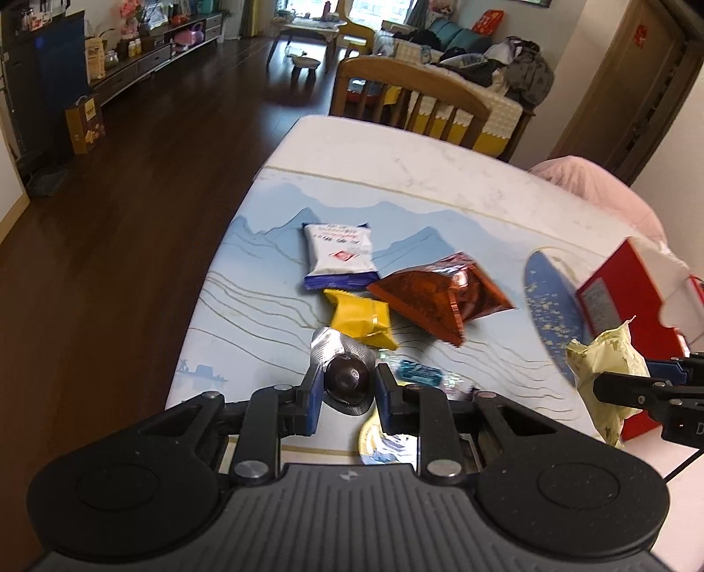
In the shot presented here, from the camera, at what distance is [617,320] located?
0.924 ft

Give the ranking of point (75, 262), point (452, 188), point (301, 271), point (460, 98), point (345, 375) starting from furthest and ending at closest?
point (75, 262) → point (460, 98) → point (452, 188) → point (301, 271) → point (345, 375)

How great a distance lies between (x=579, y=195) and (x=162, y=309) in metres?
1.35

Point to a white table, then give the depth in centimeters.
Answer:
[396,159], 42.9 centimeters

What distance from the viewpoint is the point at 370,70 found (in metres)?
0.73

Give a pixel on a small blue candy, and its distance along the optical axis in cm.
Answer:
(418,372), 23.5 cm

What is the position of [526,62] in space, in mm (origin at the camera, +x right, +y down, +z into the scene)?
(1098, -1422, 1436)

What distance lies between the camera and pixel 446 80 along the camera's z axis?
29.63 inches

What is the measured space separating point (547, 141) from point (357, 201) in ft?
7.33

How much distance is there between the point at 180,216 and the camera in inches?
49.62

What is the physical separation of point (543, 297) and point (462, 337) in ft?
0.60

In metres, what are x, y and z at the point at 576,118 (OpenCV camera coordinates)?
(1.562, -1.194, 1.608)

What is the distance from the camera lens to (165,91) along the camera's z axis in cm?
197.5

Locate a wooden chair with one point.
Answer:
[408, 94]

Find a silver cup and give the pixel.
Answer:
[346,378]

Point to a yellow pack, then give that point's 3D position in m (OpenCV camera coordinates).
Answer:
(361, 318), at (0.010, 0.018, 0.235)

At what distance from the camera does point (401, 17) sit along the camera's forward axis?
332.6 cm

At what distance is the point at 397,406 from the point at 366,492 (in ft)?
0.17

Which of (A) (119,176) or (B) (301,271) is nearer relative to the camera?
(B) (301,271)

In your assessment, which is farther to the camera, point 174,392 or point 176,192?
point 176,192

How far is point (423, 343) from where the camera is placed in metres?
0.26

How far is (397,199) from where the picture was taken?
371 millimetres

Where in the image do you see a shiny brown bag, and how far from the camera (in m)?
(440, 295), 0.233 m
